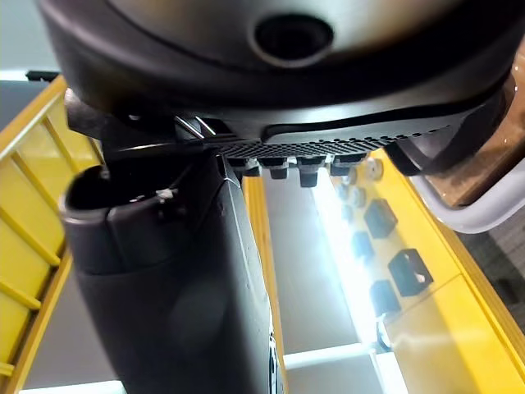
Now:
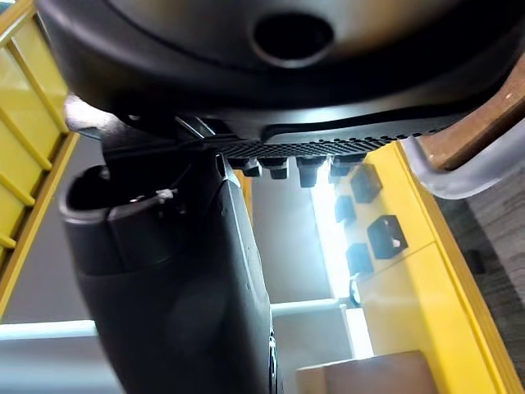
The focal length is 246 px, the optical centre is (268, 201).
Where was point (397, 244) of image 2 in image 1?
[422, 279]
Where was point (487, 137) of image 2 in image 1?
[495, 175]
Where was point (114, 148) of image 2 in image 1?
on the gripper
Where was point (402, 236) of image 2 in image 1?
[426, 271]
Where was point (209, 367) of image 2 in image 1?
on the gripper
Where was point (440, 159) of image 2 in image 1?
[453, 197]
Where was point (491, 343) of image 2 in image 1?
out of view
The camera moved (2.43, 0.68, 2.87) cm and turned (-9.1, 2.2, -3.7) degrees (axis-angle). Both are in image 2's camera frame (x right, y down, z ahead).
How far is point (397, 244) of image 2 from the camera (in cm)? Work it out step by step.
Match in image 1: (422, 279)
Lens distortion: small
Without the rotation = (422, 279) rotated by (9.1, -2.2, 3.7) degrees = (400, 245)
Parallax in x = 400 - 397 = 3 px, too small to triangulate
Depth by eye ~ 76.3 cm
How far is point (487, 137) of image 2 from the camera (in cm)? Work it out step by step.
Match in image 1: (495, 175)
Lens distortion: small
Without the rotation = (495, 175) rotated by (9.1, -2.2, 3.7) degrees = (486, 151)
Parallax in y = 151 - 137 = 14 px
Pixels from centre = 151 - 201 = -50 px
Depth = (focal length * move down - pixels from centre * move ahead) / parallax = (246 * 0.68 - (-50) * 2.87) / 14 = (167.28 - (-143.5)) / 14 = 310.78 / 14 = 22.2 cm
